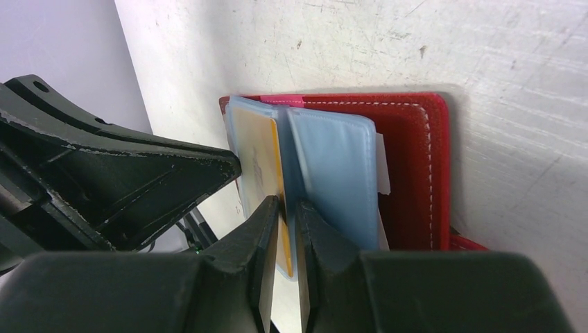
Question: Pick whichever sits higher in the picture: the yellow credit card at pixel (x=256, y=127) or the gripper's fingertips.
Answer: the yellow credit card at pixel (x=256, y=127)

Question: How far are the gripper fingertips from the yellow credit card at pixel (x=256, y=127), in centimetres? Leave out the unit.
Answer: 4

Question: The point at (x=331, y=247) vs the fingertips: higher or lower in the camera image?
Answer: lower

